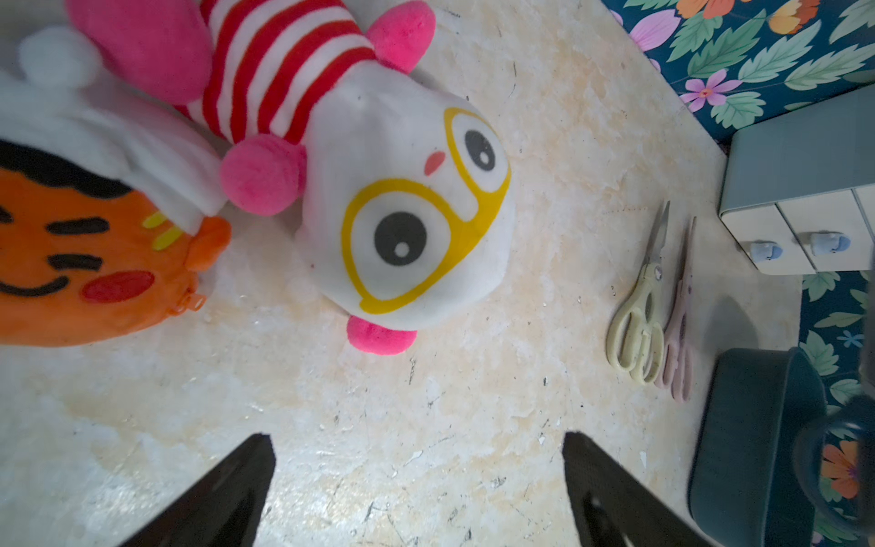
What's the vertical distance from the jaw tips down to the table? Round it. 11 cm
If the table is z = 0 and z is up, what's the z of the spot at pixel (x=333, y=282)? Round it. 6 cm
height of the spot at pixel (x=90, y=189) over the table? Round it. 6 cm
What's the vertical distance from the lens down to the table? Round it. 19 cm
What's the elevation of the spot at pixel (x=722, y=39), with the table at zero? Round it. 4 cm
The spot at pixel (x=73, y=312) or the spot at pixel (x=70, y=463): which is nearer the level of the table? the spot at pixel (x=70, y=463)
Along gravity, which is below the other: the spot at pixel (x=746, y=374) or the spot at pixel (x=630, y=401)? the spot at pixel (x=630, y=401)
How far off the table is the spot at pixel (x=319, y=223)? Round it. 6 cm
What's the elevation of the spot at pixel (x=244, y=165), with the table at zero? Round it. 6 cm
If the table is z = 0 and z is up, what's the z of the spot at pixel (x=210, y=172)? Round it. 4 cm
